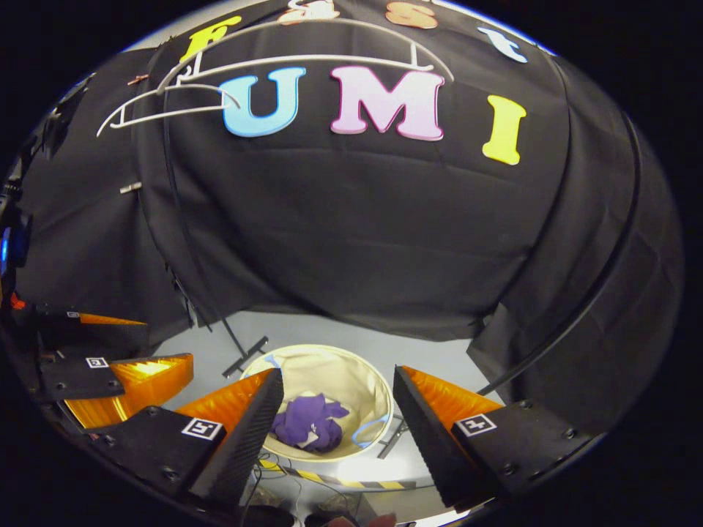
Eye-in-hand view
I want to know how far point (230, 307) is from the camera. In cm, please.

130.0 cm.

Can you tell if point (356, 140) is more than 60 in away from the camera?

No

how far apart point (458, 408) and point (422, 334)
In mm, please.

About 1214 mm, straight-line.

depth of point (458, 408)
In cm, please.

Depth: 8.5 cm.

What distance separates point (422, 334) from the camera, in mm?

Roughly 1193 mm.

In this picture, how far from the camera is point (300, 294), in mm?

Looks like 1186 mm.

